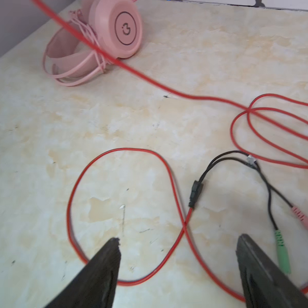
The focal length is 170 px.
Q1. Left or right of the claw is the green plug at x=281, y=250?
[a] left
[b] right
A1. [b] right

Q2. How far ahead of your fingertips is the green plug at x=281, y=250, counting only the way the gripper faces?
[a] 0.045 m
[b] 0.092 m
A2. [a] 0.045 m

